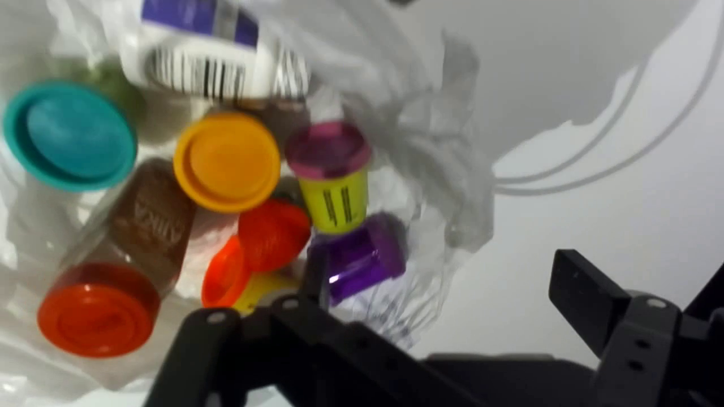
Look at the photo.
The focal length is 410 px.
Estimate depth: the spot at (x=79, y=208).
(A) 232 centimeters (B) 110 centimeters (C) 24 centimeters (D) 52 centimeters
(C) 24 centimeters

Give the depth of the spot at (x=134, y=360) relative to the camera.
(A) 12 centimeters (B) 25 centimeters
(B) 25 centimeters

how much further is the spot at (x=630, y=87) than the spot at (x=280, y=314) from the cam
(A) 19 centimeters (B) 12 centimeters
(A) 19 centimeters

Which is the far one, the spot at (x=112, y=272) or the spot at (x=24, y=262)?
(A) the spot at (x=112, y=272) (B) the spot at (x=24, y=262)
(B) the spot at (x=24, y=262)

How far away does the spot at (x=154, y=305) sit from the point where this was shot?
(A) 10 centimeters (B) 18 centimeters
(B) 18 centimeters

